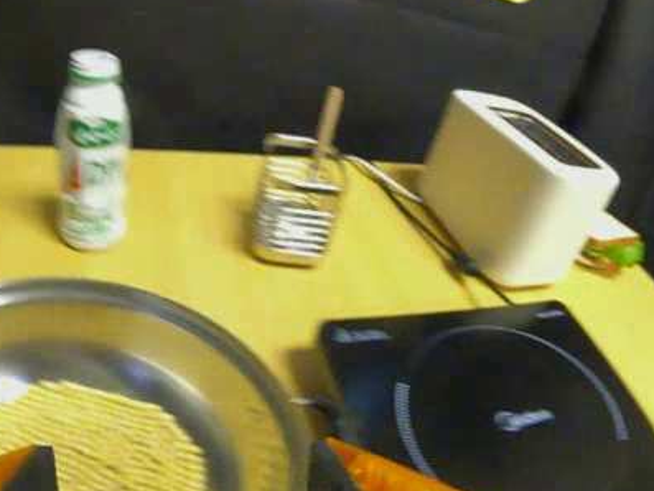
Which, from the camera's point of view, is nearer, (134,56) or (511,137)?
(511,137)

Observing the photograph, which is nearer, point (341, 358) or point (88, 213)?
point (341, 358)

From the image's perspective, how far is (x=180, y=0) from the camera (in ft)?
2.034

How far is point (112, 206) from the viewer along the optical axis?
0.454 meters

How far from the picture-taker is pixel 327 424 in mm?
371

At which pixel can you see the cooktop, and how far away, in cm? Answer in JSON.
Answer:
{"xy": [509, 419], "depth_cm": 33.2}

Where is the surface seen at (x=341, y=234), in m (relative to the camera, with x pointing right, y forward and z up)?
(0.017, 0.596, 0.013)

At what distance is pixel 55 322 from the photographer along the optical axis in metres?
0.333

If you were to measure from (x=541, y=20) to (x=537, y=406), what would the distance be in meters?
0.833

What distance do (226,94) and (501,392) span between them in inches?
23.70

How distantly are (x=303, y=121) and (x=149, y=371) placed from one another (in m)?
0.576

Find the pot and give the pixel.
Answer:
(53, 458)

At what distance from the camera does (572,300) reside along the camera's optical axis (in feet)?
1.981

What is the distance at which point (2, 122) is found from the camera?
0.616m

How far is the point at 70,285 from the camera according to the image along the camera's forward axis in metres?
0.336

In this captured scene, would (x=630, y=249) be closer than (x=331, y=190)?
No

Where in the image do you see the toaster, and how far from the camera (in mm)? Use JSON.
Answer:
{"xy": [514, 183], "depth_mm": 531}

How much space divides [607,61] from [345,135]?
0.656 meters

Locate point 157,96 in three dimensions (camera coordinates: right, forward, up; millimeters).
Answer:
(-237, 699, 244)

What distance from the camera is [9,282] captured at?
1.040ft
